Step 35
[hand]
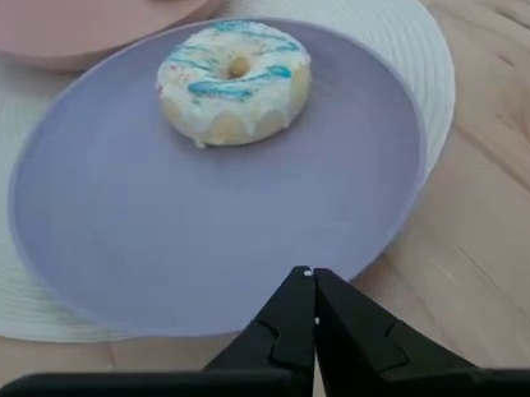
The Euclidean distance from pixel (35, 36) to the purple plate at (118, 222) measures 19.8 cm.
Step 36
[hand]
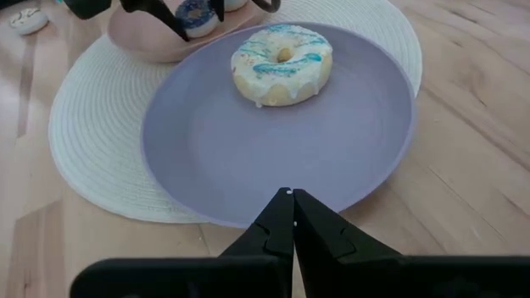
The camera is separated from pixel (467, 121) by 19.5 cm.
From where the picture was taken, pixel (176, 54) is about 26.9 cm away.
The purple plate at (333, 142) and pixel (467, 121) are 9.7 cm apart.
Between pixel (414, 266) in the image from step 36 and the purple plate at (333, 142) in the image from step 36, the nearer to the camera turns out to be pixel (414, 266) in the image from step 36.
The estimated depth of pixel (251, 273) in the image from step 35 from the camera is 17.5 cm.
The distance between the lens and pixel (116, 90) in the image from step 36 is 27.9 cm.
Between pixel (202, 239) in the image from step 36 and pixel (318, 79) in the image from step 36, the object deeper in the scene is pixel (318, 79) in the image from step 36.
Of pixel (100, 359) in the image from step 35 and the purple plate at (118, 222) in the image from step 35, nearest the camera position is pixel (100, 359) in the image from step 35.
